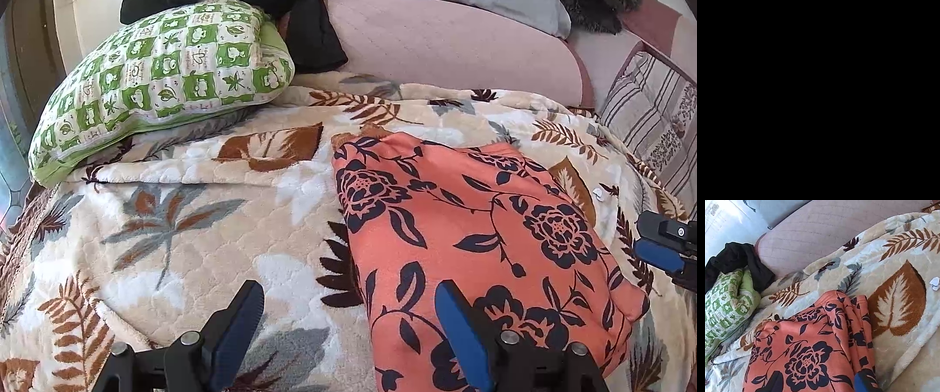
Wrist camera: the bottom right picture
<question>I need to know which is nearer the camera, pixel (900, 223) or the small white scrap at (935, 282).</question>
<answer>the small white scrap at (935, 282)</answer>
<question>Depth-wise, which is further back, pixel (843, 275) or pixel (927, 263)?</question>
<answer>Looks like pixel (843, 275).</answer>
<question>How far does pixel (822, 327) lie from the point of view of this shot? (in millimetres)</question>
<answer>That's 221 millimetres.</answer>
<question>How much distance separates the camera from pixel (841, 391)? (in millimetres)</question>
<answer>The camera is 132 millimetres from pixel (841, 391).</answer>
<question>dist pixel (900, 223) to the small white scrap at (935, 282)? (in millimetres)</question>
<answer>I'd say 255 millimetres.</answer>
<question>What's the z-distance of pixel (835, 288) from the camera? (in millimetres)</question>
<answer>Somewhere near 339 millimetres.</answer>
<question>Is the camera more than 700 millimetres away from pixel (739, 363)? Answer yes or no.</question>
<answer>no</answer>
